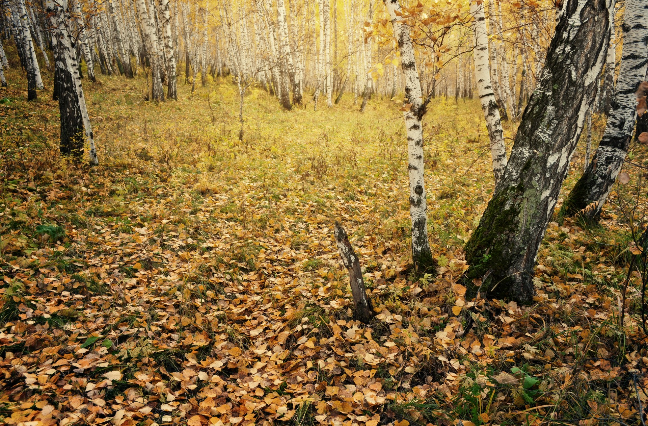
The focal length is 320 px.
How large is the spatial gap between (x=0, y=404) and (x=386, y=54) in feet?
17.3

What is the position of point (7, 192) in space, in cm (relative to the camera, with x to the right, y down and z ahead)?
(-536, -35, 550)

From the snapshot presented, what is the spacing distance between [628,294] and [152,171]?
26.6ft

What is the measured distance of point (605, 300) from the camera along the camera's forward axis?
334cm

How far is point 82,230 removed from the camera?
5.05m

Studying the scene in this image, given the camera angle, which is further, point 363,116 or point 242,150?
point 363,116

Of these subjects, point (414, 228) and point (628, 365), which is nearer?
point (628, 365)

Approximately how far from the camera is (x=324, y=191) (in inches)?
290

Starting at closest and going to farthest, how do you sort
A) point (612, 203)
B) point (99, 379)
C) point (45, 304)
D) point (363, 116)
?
point (99, 379) → point (45, 304) → point (612, 203) → point (363, 116)

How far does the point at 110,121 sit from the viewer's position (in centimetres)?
1034

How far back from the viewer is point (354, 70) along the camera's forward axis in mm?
27875

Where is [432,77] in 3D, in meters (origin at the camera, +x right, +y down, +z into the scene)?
(1.20, -1.49, 3.59)

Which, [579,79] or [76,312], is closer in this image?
[579,79]

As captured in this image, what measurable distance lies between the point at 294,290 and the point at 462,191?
4466 millimetres

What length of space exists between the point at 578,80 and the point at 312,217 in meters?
4.47

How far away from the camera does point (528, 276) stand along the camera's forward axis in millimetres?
3438

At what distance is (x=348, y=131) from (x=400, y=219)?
24.5 feet

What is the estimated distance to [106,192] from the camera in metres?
6.08

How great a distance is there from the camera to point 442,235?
4.92m

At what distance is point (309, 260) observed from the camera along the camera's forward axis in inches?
195

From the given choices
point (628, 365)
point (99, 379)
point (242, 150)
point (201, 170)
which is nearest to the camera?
point (628, 365)

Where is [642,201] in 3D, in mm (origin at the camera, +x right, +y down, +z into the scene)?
(5307, -191, 5398)

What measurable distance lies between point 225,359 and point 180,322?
0.80 m
